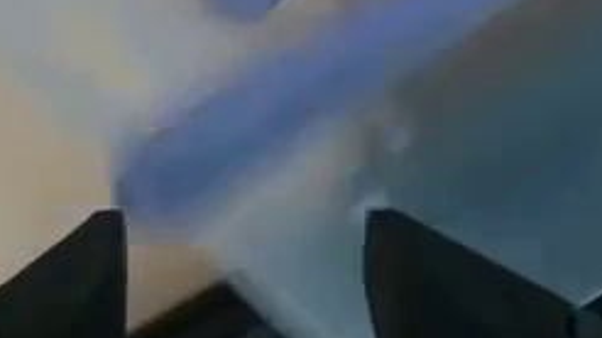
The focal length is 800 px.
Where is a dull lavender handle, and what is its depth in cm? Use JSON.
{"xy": [321, 77], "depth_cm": 19.6}
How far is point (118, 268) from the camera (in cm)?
9.3
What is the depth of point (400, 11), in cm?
19.4
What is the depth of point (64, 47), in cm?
20.2
